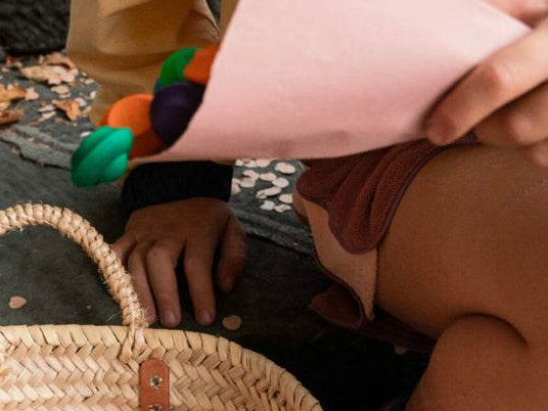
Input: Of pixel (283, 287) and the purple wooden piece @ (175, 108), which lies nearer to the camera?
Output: The purple wooden piece @ (175, 108).
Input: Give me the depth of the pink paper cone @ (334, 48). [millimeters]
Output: 720 mm.
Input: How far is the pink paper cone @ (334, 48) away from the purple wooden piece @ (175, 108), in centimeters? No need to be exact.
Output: 8 cm.
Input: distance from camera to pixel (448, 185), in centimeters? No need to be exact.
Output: 97 cm.
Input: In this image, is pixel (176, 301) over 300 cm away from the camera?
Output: No.
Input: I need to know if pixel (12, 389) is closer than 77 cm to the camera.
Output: No.
